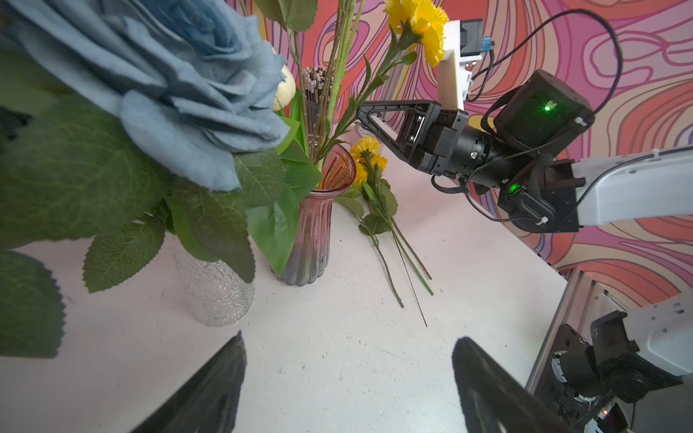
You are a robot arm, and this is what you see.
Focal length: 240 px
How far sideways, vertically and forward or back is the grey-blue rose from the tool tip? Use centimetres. 5.2 centimetres left; 9.2 centimetres up; 2.2 centimetres forward.
